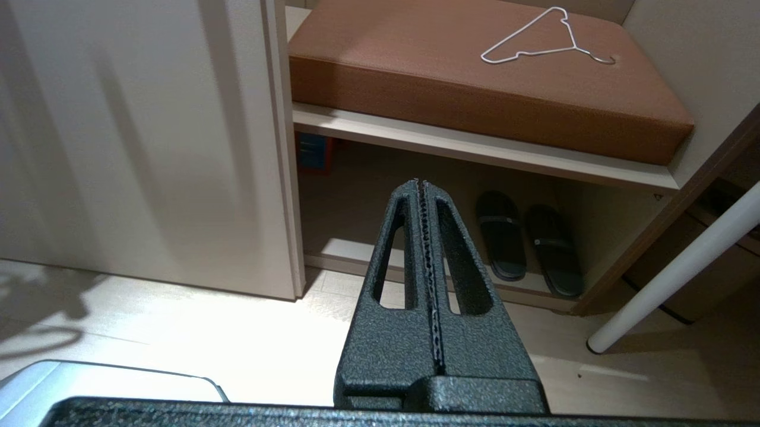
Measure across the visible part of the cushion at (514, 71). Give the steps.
True size ≈ 65.5 cm
Opposite edges: (296, 33), (678, 100)
Apparent size = √((678 − 296)² + (100 − 33)²) = 388 px
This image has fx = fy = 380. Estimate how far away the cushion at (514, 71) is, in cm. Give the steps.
Distance from the camera = focal length × true size / apparent size = 380 × 65.5 / 388 = 64.1 cm
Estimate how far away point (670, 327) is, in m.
0.929
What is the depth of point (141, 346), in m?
0.777
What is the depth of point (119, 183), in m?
0.655
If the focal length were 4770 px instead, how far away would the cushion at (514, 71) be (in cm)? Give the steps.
Distance from the camera = focal length × true size / apparent size = 4770 × 65.5 / 388 = 805.2 cm
